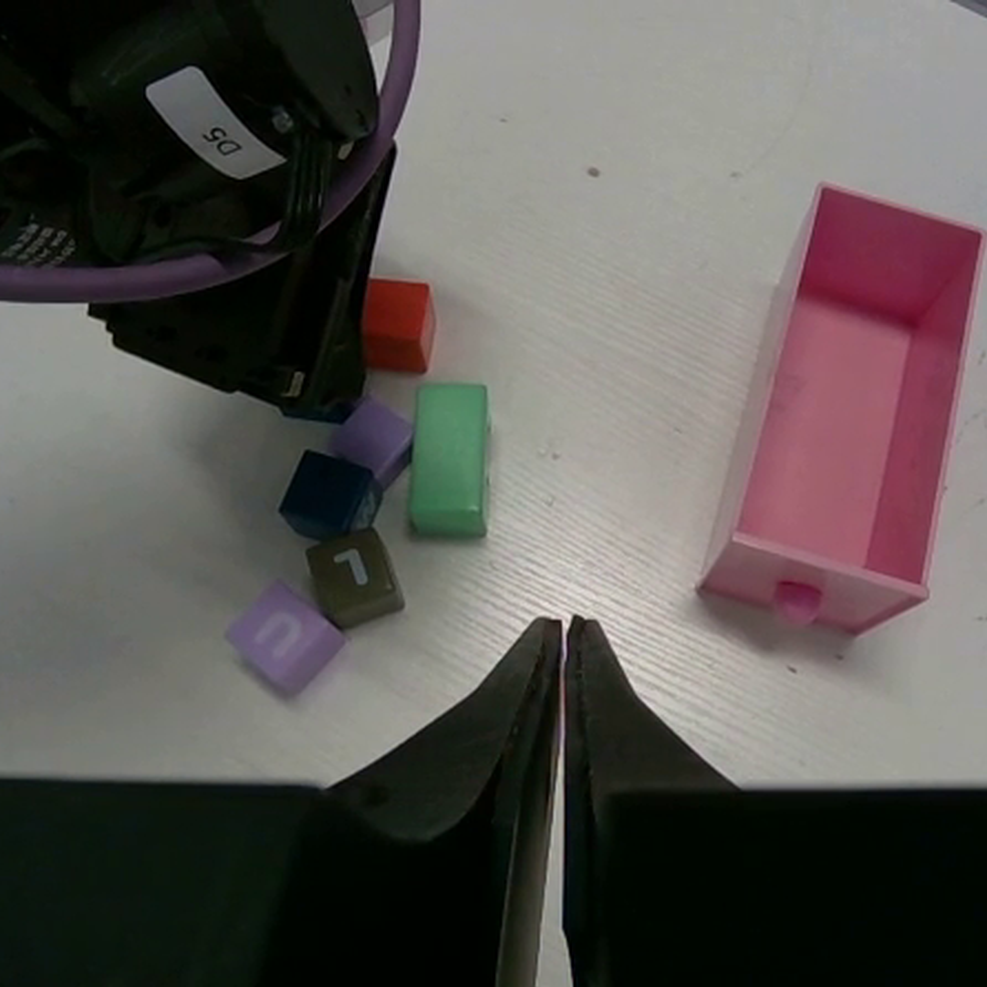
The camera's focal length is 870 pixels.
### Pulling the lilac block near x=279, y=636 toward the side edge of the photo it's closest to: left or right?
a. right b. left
b

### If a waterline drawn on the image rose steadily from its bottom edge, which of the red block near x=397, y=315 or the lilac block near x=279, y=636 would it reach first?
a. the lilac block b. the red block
a

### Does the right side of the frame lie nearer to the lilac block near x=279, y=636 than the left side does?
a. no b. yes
a

